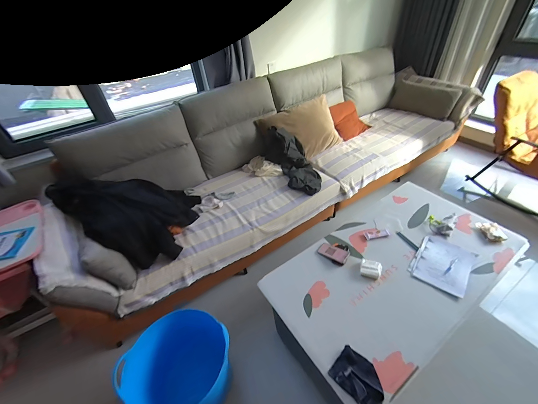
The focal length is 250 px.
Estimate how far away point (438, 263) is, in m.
1.310
